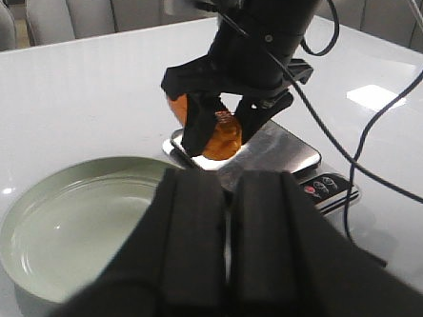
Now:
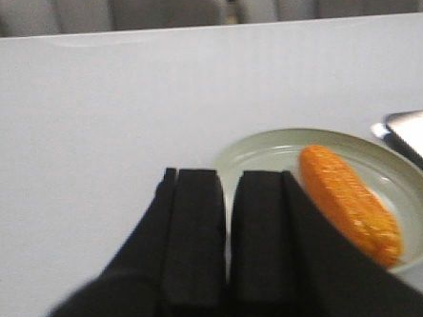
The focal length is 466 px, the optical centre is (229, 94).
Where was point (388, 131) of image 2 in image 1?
[174, 147]
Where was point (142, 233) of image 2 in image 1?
on the gripper
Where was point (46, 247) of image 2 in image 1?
out of view
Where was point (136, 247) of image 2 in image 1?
on the gripper
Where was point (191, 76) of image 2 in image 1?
out of view
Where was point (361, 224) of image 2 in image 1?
hidden
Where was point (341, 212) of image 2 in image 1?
hidden
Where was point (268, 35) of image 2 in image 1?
[62, 57]
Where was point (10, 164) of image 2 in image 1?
out of view
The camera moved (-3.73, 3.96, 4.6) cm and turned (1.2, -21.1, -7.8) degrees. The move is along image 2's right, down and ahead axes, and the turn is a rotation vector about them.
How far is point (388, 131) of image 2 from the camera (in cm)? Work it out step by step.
Same point in image 1: (174, 147)
Lens distortion: small
With the camera's turn undone = (174, 147) rotated by (-1.2, 21.1, 7.8) degrees = (340, 162)
Disparity in x = 340 - 388 = -48 px
Pixels from centre = 340 - 229 = 111 px
Depth = (focal length × move right - pixels from centre × move ahead) / disparity = (466 × (-3.73) - 111 × 4.6) / (-48) = (-1738.18 - 510.6) / (-48) = -2248.78 / (-48) = 46.8 cm
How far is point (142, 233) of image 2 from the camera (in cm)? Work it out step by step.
Same point in image 1: it moves with the camera, so can't triangulate
Depth ≈ 8.6 cm
